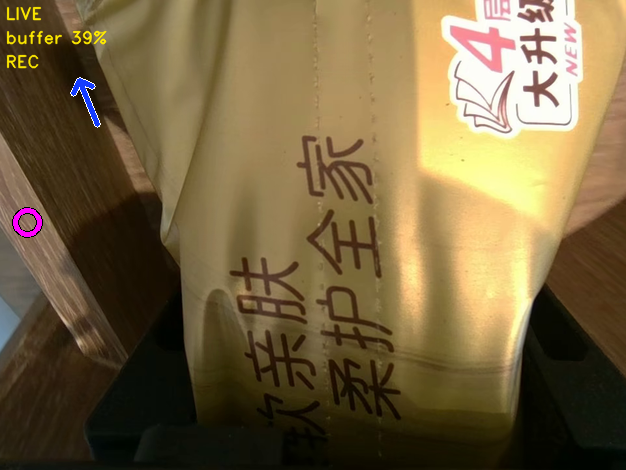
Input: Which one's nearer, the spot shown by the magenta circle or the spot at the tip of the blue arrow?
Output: spot shown by the magenta circle
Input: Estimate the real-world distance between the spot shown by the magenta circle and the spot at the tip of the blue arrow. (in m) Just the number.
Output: 0.063
